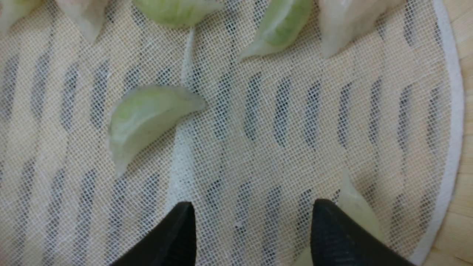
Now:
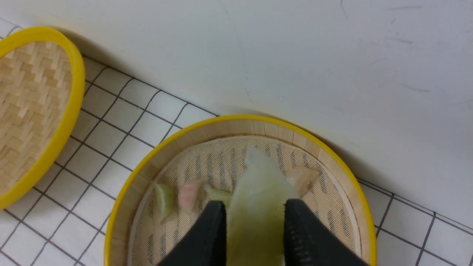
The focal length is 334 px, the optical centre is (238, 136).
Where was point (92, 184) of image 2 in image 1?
out of view
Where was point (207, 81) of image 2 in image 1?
out of view
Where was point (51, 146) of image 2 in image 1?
out of view
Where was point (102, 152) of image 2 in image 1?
out of view
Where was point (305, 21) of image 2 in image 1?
out of view
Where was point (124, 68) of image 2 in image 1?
out of view
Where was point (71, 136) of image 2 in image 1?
out of view
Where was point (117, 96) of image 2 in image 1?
out of view
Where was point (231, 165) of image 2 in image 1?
out of view
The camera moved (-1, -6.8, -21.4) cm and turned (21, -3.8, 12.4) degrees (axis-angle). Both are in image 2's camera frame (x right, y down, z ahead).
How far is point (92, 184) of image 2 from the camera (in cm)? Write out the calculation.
Same point in image 1: out of view, so can't triangulate
Depth by eye ≈ 40.3 cm
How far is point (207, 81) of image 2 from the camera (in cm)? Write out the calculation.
Same point in image 1: out of view, so can't triangulate
Depth by eye ≈ 37.0 cm
